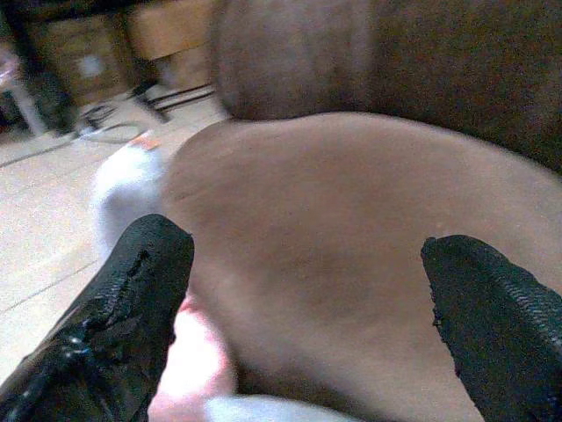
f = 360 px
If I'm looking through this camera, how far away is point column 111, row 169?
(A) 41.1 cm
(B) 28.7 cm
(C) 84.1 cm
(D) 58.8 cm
D
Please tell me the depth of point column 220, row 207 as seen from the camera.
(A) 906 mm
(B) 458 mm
B
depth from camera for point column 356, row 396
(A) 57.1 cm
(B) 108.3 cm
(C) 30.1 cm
C
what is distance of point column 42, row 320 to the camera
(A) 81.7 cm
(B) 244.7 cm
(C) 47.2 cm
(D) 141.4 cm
A
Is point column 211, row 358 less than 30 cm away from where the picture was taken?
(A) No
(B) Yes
A
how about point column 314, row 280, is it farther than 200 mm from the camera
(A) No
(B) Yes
B
